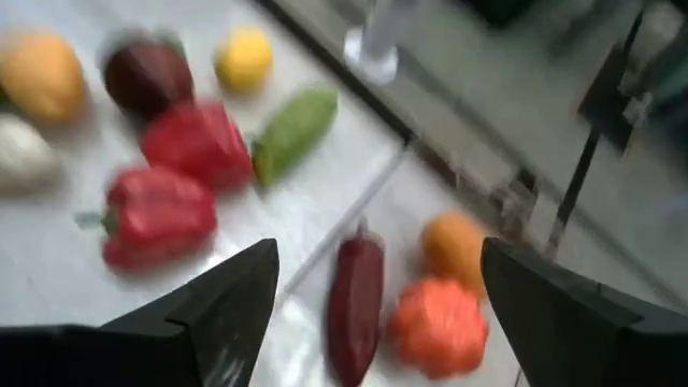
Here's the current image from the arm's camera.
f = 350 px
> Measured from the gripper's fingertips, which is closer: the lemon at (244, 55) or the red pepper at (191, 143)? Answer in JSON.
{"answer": "red pepper"}
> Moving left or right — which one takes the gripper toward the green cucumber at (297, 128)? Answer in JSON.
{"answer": "left"}
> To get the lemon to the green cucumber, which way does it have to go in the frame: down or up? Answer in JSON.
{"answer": "down"}
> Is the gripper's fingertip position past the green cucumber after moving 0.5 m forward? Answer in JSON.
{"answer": true}
